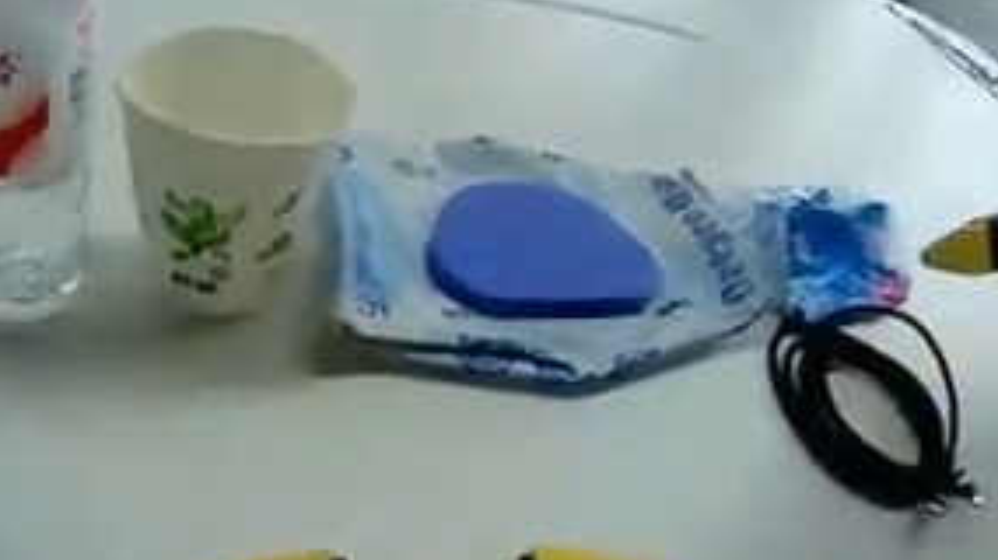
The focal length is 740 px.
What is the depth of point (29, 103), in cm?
16.8
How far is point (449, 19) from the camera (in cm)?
50.0
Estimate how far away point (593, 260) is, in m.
0.319
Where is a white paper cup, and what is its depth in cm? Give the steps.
Pixel: (239, 117)
Edges: (170, 285), (257, 33)
Apparent size = √((257 − 170)² + (285 − 33)²) = 267 px
Real size ≈ 8.9 cm
Depth = focal length × real size ÷ apparent size = 740 × 8.9 ÷ 267 = 24.7 cm
